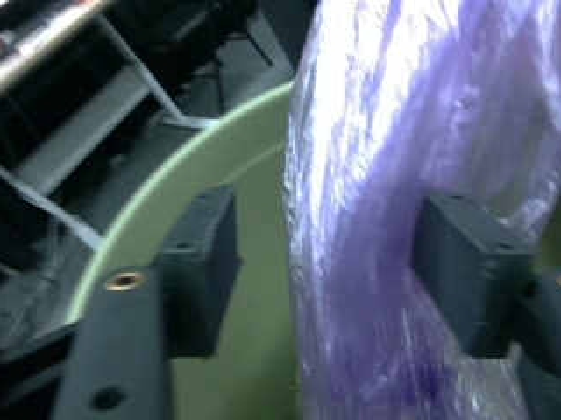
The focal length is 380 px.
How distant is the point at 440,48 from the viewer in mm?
95

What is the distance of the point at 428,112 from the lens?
0.312 ft

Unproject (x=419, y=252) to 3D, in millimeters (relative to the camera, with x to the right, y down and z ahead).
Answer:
(36, 11, 97)

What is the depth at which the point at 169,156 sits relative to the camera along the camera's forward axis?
6.297 ft

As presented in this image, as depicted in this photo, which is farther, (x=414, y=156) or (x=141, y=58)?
(x=141, y=58)

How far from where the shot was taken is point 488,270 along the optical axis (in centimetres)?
7.0

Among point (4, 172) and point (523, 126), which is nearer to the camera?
point (523, 126)

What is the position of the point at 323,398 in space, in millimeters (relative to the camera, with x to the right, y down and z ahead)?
(12, 51, 102)

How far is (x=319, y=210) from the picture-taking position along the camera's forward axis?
0.101 m

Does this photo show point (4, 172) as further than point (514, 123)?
Yes

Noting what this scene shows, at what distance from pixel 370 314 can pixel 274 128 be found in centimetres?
14.4

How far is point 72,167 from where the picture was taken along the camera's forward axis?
176.5cm

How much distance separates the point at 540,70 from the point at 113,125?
201.2 cm

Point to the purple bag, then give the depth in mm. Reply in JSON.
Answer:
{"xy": [398, 202], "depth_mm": 97}

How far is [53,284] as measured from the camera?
1.669 metres

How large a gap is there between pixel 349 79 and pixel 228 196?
0.150ft

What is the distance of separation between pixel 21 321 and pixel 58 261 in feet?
0.930

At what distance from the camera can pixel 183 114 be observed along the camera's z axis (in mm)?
2047
